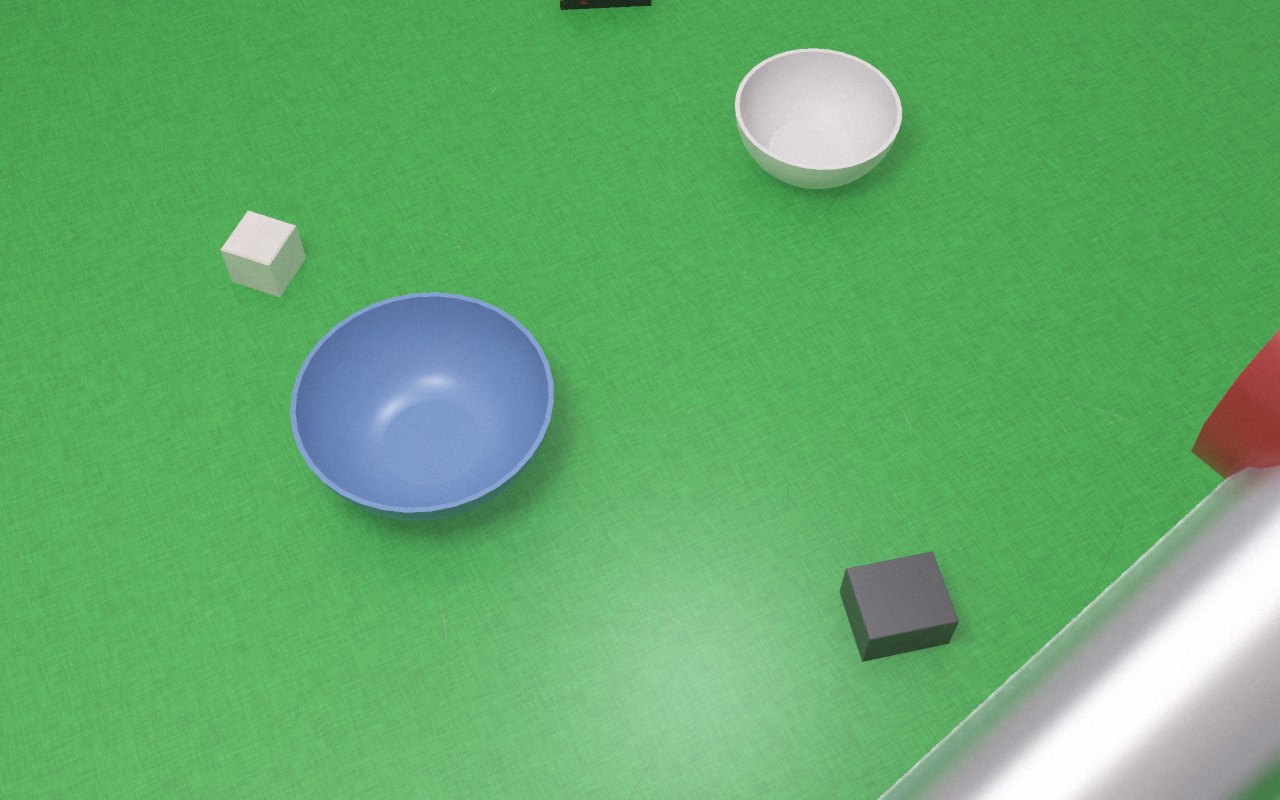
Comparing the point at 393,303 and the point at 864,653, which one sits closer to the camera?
the point at 864,653

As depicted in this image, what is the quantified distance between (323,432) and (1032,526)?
16.48 inches

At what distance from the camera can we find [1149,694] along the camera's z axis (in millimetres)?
384

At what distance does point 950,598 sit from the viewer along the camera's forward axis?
2.659 ft

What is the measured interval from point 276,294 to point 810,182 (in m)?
0.355

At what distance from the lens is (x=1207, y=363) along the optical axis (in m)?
0.899

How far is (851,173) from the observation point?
93.3 centimetres

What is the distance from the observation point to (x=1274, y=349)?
39.3 centimetres

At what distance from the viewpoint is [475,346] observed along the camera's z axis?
87.5cm

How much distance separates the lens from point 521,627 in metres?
0.800

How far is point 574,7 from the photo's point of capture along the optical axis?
1071mm

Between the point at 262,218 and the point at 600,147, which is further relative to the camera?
the point at 600,147

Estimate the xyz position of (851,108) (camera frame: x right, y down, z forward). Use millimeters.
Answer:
(147, -203, 996)

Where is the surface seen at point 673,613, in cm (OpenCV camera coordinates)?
(1.9, 12.0, 80.5)

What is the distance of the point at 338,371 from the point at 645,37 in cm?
37.1

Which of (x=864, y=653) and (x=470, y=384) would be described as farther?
(x=470, y=384)

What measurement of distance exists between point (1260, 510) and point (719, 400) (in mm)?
505
